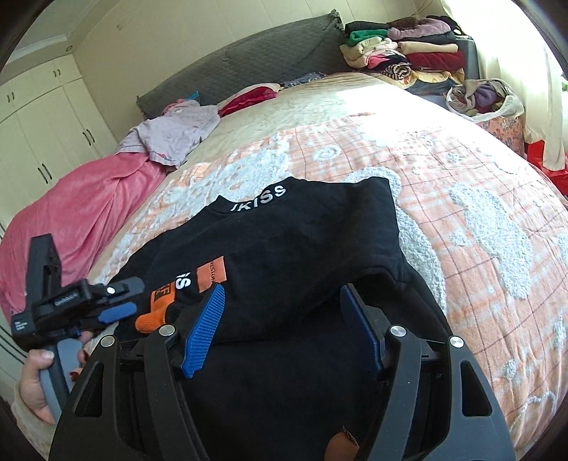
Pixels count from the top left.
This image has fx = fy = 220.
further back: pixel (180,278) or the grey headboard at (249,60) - the grey headboard at (249,60)
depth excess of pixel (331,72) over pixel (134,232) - 97.2 cm
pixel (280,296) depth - 20.7 cm
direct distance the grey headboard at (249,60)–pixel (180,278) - 198.4 cm
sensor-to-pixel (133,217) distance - 63.3 cm
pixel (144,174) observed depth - 70.2 cm
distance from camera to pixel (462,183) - 22.5 cm
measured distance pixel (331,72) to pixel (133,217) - 181.7 cm
